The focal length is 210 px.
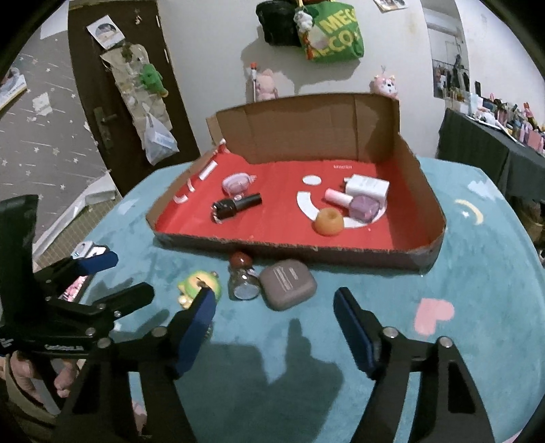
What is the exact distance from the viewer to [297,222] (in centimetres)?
27.6

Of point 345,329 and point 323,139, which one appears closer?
point 345,329

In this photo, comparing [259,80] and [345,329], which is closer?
[345,329]

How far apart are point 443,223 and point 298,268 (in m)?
0.15

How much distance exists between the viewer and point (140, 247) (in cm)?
31.6

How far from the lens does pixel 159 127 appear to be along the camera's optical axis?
3.318 ft

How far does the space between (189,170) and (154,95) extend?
3.926 feet

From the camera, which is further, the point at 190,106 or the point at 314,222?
the point at 190,106

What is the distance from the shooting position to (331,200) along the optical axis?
287 millimetres

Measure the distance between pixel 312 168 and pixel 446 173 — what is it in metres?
0.29

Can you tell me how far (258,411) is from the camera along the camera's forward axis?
12.5 cm

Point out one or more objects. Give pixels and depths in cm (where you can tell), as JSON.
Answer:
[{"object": "grey case", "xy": [287, 284], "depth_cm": 19.4}, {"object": "orange ring", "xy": [329, 221]}, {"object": "pink polish bottle", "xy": [357, 204], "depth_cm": 25.3}, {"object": "brown cap", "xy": [240, 260], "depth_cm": 22.2}, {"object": "dark cluttered table", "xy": [494, 147]}, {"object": "white box", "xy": [369, 186], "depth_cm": 26.8}]

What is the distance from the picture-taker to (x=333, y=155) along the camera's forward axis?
38.3 cm

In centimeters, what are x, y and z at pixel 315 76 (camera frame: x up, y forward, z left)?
(96.3, 97.1, -25.4)

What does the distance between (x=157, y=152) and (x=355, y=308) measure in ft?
4.40

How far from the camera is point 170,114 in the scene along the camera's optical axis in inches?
47.10

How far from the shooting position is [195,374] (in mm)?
155

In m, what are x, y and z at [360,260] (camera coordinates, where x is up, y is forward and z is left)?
(-0.024, 0.194, -0.086)
